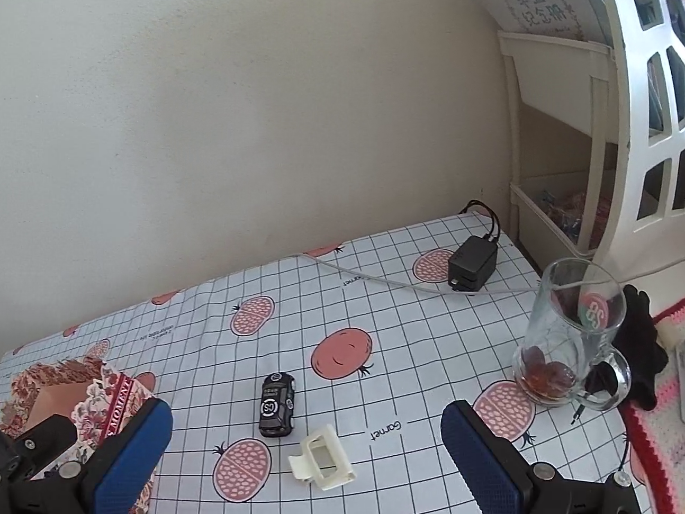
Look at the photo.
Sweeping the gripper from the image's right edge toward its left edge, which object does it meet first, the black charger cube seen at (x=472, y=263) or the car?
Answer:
the black charger cube
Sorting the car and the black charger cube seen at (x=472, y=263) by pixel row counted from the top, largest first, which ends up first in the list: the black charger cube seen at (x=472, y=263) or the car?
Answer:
the car
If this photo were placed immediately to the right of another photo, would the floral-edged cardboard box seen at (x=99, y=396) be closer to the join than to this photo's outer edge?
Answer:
yes
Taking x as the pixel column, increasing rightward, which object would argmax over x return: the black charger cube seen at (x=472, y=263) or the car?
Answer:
the black charger cube
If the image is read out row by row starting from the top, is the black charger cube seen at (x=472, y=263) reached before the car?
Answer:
yes
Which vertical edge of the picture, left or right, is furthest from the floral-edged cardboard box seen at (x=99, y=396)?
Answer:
right
